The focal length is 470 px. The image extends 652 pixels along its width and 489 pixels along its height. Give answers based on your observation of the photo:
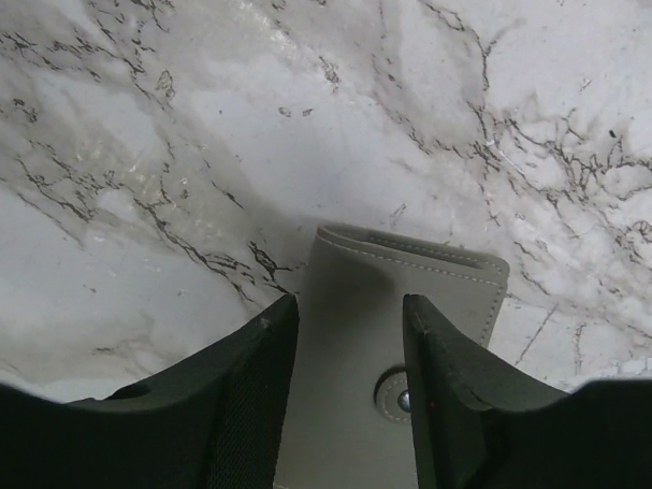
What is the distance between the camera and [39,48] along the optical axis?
153 mm

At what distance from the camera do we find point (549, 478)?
3.8cm

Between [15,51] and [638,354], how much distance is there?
0.267m

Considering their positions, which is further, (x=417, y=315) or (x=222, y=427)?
(x=417, y=315)

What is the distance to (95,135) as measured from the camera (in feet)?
0.526

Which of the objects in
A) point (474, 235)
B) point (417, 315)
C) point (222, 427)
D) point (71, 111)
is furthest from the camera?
point (474, 235)

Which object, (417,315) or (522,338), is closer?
(417,315)

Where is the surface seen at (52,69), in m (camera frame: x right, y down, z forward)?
(-0.086, -0.055, 0.155)

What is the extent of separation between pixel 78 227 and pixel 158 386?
10.9 cm

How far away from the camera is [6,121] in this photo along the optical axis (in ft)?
0.517

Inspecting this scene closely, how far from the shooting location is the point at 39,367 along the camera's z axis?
7.05 inches

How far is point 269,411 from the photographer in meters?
0.108

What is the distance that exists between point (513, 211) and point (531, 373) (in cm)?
7.5

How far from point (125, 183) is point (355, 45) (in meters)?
0.091

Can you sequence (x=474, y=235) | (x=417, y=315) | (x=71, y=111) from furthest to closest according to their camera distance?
(x=474, y=235) > (x=71, y=111) > (x=417, y=315)

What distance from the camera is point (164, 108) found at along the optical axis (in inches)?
6.28

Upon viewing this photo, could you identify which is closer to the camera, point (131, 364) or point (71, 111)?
point (71, 111)

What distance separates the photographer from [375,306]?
16.7 cm

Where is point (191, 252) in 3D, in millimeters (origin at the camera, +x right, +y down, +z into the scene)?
(-48, 3, 172)

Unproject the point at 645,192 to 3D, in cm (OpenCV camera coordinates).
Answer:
(13.2, -2.2, 18.0)

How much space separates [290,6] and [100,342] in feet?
0.447

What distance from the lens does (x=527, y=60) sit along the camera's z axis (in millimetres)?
163

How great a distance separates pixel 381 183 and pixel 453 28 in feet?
0.195
